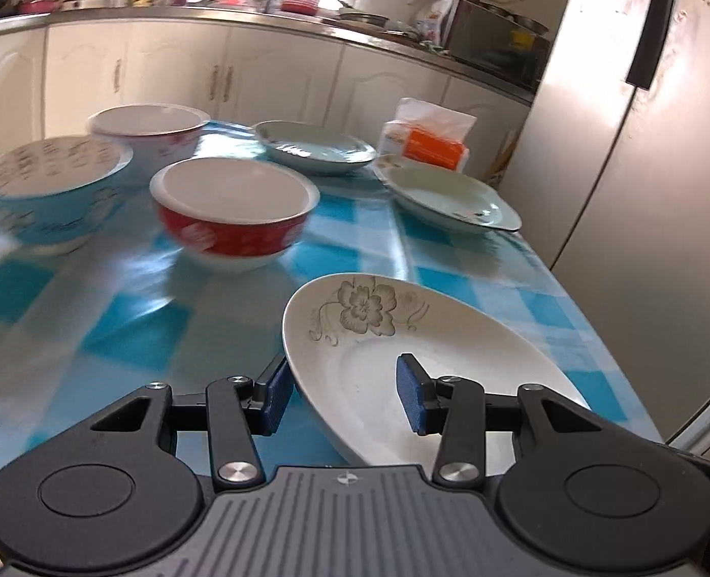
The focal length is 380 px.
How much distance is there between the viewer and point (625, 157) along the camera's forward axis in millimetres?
582

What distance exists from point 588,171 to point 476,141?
737 mm

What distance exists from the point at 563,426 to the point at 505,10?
1.79m

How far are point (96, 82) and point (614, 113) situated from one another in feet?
5.38

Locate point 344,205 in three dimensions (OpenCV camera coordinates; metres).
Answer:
(-0.012, -0.091, 0.412)

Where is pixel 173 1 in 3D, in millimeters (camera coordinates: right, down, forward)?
(-758, -1179, 1108)

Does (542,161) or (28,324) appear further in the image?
(542,161)

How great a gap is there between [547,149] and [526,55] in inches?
30.62

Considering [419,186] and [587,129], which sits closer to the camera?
[419,186]

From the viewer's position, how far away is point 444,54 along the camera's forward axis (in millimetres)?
1193

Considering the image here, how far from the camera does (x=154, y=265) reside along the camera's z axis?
0.809 feet

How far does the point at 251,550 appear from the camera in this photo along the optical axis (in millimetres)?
43

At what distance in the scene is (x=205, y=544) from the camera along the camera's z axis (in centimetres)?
4.3

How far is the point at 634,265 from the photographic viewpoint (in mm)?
560

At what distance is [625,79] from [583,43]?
20.8 centimetres

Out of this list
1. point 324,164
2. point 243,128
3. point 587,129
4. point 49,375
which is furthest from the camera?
point 587,129

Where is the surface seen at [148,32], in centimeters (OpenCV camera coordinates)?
(-72.9, -89.0, 96.4)

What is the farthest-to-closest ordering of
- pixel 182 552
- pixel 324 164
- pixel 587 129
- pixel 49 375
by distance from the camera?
pixel 587 129 > pixel 324 164 > pixel 49 375 > pixel 182 552

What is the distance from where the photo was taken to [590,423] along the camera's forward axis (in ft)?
0.24

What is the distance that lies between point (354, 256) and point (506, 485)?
11.42 inches

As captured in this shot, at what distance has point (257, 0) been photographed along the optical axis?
4.154 feet

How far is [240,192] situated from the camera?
307 millimetres

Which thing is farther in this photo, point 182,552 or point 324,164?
point 324,164
